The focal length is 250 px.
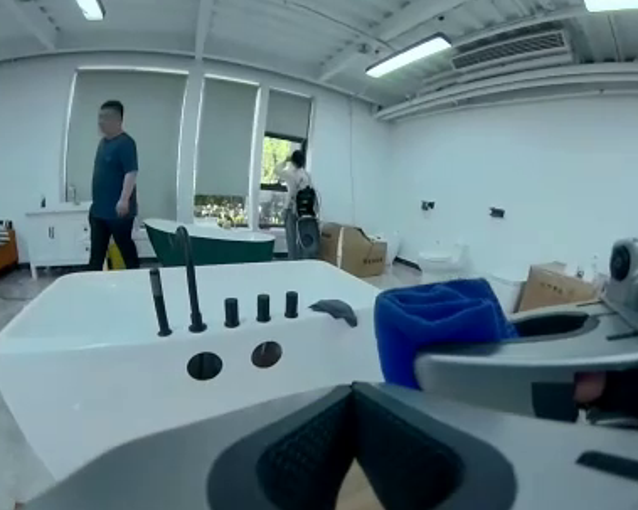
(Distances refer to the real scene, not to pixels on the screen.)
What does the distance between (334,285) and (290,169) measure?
8.135 feet

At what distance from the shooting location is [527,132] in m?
2.337

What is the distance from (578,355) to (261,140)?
4.140 meters

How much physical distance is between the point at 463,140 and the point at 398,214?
169.5 cm

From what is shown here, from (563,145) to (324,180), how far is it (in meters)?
3.394

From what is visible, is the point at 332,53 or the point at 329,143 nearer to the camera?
the point at 332,53

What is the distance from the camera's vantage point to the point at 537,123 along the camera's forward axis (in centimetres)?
220.6

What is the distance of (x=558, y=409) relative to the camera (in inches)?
2.28

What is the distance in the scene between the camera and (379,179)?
4.562 meters

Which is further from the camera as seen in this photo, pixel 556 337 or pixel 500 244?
pixel 500 244

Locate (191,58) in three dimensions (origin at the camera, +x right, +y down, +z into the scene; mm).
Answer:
(-1810, -2676, 2859)

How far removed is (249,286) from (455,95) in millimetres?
3477

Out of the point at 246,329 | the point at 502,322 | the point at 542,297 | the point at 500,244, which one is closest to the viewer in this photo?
the point at 502,322

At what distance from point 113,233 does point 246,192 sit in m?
2.081

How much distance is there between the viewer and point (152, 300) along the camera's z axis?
0.898 meters

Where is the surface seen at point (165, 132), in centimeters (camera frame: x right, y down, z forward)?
(-209.2, -164.7, 305.4)

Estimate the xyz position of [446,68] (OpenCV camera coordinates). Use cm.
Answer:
(162.2, -250.7, 267.9)

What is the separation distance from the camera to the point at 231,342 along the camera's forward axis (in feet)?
2.515

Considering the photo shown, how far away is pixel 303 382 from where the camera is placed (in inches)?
36.44

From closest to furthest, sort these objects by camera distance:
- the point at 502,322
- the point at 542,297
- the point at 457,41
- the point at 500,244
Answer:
1. the point at 502,322
2. the point at 542,297
3. the point at 457,41
4. the point at 500,244

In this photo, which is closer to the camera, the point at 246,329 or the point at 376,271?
the point at 246,329

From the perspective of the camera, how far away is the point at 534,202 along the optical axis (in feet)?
7.756

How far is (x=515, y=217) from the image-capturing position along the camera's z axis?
2.586 metres
